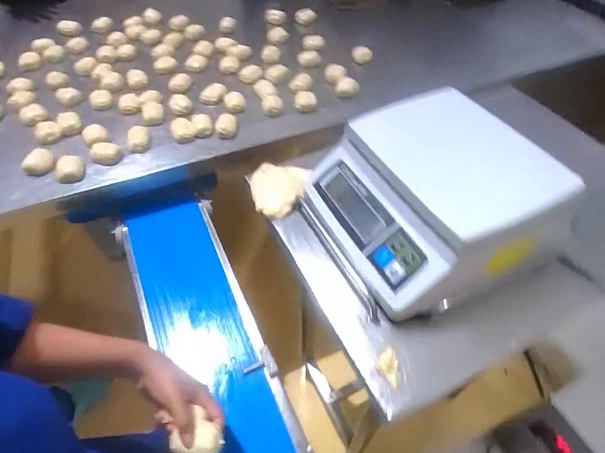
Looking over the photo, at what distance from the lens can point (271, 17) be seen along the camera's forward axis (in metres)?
1.176

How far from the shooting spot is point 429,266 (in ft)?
1.453

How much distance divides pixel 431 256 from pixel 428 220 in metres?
0.042

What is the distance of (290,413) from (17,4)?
63.64 inches

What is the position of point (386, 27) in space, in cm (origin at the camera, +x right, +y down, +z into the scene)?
(28.3, -67.2, 129.8)

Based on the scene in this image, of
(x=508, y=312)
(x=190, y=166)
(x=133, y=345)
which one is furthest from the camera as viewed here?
(x=190, y=166)

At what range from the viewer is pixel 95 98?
2.927 ft

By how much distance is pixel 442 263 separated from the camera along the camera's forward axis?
1.430 ft

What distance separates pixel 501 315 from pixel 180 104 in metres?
0.805

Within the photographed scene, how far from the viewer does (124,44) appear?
1.071 m

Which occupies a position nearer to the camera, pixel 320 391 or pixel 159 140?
pixel 159 140

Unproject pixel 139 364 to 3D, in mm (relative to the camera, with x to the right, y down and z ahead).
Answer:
(-198, 168, 462)

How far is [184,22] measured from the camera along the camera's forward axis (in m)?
1.123

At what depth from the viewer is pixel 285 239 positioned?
0.568 metres

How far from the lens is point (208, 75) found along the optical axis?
1003 millimetres

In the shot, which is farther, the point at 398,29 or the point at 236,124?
the point at 398,29

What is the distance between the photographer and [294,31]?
3.852 feet

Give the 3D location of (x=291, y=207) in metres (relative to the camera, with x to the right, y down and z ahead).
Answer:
(-0.018, -0.030, 0.584)

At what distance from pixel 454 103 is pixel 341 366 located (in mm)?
1105

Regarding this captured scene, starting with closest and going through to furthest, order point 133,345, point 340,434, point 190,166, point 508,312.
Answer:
point 133,345
point 508,312
point 190,166
point 340,434

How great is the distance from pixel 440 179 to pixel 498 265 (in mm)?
177

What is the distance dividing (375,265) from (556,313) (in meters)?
0.404

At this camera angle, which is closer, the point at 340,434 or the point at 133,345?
the point at 133,345
